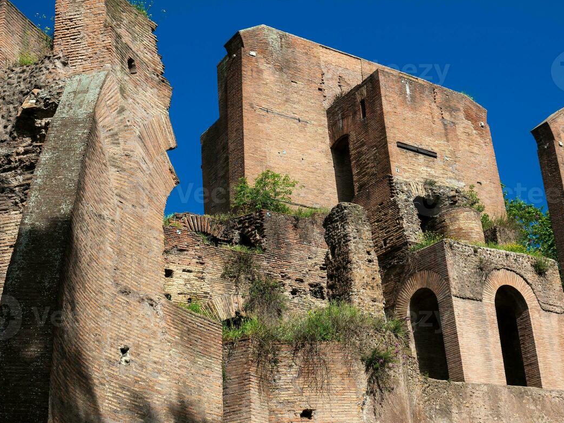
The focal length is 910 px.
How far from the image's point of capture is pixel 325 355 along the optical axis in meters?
13.1

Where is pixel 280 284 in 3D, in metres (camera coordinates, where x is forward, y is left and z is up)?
(15.92, 0.03, -1.27)

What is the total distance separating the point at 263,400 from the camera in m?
12.5

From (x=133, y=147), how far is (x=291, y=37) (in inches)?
426

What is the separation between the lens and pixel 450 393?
573 inches

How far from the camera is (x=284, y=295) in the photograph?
15.9 metres

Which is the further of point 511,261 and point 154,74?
point 511,261

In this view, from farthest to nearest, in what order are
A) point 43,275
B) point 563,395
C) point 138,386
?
point 563,395
point 138,386
point 43,275

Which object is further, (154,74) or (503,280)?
(503,280)

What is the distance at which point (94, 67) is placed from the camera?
11558mm

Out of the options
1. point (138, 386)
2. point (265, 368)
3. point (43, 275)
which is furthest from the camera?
point (265, 368)

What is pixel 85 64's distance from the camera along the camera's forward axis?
1159 cm

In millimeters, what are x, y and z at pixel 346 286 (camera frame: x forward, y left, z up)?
(16308, -1169, -1359)

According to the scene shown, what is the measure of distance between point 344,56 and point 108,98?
40.2 feet

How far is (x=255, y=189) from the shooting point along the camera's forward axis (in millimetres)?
17620

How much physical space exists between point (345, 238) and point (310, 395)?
15.2 feet

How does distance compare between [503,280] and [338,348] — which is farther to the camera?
[503,280]

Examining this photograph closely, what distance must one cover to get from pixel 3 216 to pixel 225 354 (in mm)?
3955

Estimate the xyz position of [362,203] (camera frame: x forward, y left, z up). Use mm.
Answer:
(18973, -1690, 176)

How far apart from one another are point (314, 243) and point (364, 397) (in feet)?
14.5

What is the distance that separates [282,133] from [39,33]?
8.55 metres

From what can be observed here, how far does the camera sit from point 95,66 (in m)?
11.6

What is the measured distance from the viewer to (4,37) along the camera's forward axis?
11.8 meters
